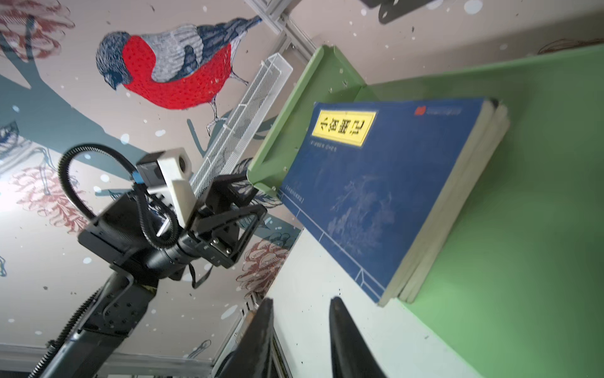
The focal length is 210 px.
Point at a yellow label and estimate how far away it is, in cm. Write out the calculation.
Pixel: (340, 126)
Endpoints: (340, 142), (346, 111)
Apparent span = sqrt((346 - 340)**2 + (142 - 111)**2) = 32 px
Physical span ~ 3.2 cm
Distance from the camera = focal length * physical span / apparent span = 210 * 3.2 / 32 = 21.0 cm
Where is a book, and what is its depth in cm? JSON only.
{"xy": [388, 166], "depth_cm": 15.6}
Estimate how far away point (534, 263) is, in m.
0.112
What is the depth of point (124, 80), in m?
0.493
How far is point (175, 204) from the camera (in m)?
0.260
